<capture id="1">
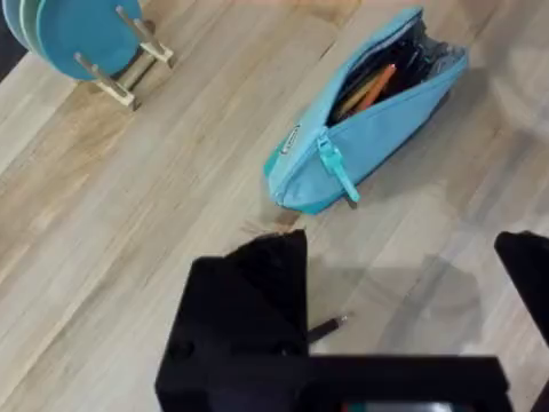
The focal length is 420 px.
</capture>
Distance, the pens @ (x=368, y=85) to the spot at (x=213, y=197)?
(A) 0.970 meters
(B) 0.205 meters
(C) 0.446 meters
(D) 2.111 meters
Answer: (B) 0.205 meters
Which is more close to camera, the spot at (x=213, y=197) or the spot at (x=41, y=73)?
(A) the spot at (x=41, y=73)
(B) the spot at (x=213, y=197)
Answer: (B) the spot at (x=213, y=197)
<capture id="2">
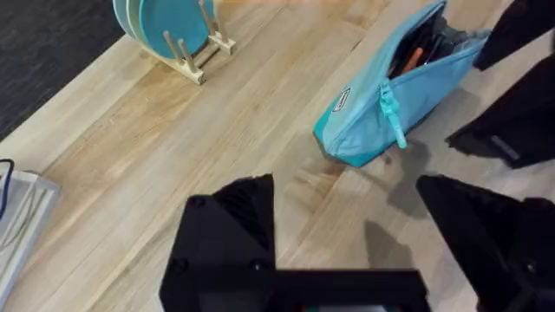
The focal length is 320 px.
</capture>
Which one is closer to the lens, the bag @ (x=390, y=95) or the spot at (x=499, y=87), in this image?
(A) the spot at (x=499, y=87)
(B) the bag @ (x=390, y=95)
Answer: (B) the bag @ (x=390, y=95)
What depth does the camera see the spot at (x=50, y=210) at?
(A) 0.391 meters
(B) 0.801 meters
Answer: (A) 0.391 meters
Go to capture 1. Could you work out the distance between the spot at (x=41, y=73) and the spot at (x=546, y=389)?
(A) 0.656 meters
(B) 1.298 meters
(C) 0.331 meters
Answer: (A) 0.656 meters
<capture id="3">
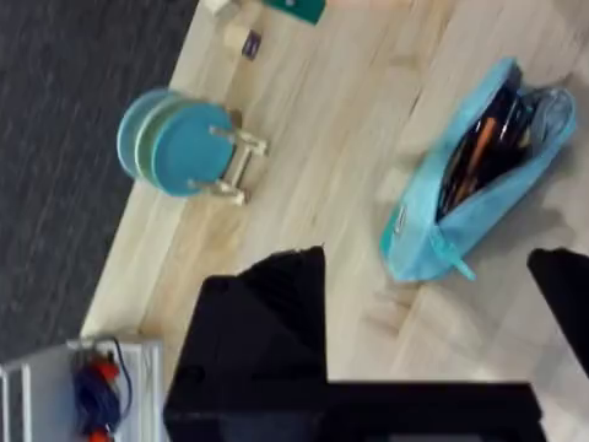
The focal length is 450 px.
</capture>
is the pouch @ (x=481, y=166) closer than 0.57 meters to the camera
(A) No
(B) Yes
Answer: (B) Yes
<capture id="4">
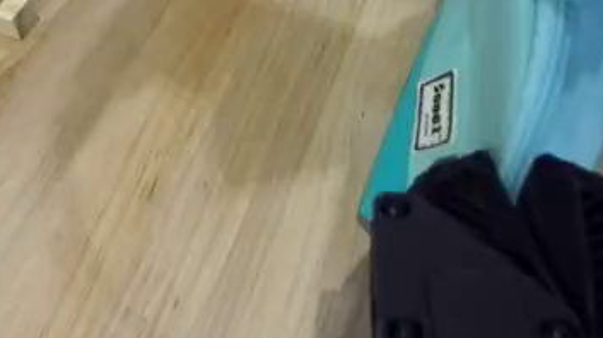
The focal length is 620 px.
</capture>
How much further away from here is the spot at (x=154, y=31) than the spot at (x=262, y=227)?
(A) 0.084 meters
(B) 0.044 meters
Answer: (B) 0.044 meters
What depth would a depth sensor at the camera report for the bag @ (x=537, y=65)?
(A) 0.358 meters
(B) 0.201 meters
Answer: (B) 0.201 meters
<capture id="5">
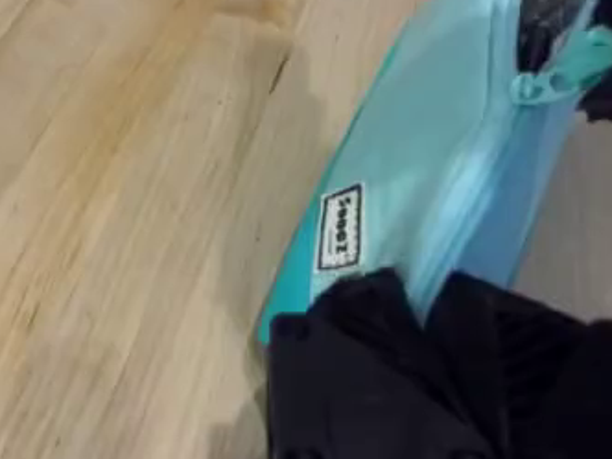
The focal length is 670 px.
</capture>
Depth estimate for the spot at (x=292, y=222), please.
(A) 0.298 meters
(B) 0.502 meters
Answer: (A) 0.298 meters
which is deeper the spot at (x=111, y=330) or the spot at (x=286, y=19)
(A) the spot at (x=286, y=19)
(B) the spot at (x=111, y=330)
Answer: (A) the spot at (x=286, y=19)
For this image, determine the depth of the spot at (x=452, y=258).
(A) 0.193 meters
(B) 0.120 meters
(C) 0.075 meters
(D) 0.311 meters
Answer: (A) 0.193 meters
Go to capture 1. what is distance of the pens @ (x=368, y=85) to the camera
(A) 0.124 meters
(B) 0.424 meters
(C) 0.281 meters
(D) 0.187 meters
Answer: (B) 0.424 meters
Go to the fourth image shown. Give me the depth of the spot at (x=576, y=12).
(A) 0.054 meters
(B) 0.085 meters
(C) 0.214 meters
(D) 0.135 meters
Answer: (C) 0.214 meters
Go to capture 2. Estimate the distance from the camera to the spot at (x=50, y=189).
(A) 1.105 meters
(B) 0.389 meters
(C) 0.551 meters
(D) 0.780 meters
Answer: (B) 0.389 meters
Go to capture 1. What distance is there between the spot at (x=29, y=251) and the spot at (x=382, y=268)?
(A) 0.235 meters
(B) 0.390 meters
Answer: (B) 0.390 meters
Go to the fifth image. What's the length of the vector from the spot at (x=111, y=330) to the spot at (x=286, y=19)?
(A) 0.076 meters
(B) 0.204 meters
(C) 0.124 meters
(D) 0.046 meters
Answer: (B) 0.204 meters
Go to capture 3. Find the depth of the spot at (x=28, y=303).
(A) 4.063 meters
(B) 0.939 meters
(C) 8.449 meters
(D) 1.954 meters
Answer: (D) 1.954 meters
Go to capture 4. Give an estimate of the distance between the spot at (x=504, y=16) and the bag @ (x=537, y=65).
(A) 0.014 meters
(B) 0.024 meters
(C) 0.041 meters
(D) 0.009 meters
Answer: (B) 0.024 meters
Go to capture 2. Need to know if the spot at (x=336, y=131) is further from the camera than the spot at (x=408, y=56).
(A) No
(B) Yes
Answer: (A) No
